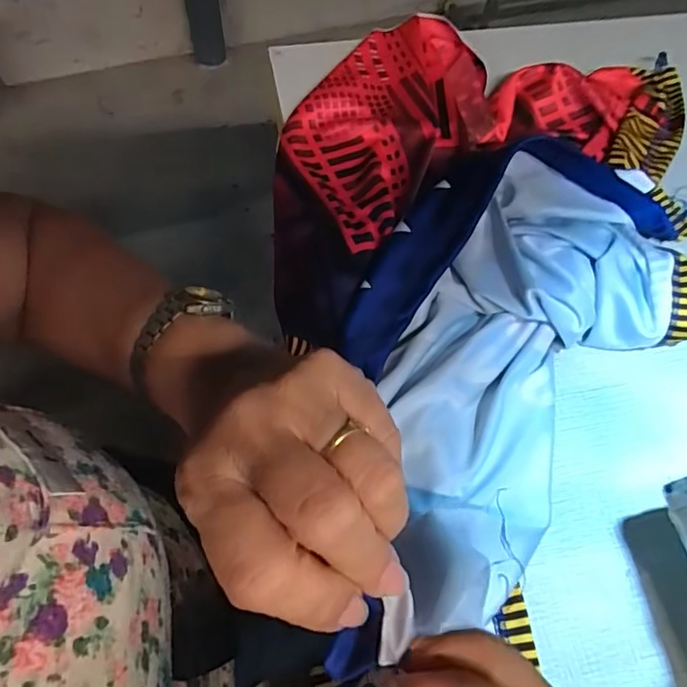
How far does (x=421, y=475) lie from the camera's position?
11.35 inches

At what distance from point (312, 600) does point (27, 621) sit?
11.0cm

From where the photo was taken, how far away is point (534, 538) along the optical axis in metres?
0.28

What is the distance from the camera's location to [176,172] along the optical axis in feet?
4.24

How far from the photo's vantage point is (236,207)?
131.6 centimetres

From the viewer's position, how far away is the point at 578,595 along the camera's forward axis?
28.4 centimetres

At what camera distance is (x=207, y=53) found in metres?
1.57

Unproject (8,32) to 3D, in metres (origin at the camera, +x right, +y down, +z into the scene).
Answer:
(-0.888, -0.823, 1.374)

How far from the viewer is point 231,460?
15.3 cm

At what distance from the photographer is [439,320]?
0.33 meters

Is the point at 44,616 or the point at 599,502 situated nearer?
the point at 44,616

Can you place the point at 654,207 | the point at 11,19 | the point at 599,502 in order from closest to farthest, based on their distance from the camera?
1. the point at 599,502
2. the point at 654,207
3. the point at 11,19

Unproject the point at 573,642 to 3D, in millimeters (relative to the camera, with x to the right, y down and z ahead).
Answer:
(111, 144, 274)

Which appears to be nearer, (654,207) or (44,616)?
(44,616)

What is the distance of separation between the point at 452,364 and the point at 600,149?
221 mm

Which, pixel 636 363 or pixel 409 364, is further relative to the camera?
pixel 636 363

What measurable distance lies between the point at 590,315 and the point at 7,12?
1651mm

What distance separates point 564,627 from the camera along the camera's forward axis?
27.7 cm

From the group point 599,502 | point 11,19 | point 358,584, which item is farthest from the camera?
point 11,19

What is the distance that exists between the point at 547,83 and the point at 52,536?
0.46 meters

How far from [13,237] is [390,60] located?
33.5 cm

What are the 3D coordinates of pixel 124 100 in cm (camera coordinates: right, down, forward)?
(-64.8, -71.7, 155.3)

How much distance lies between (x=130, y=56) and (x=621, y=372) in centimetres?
165.9
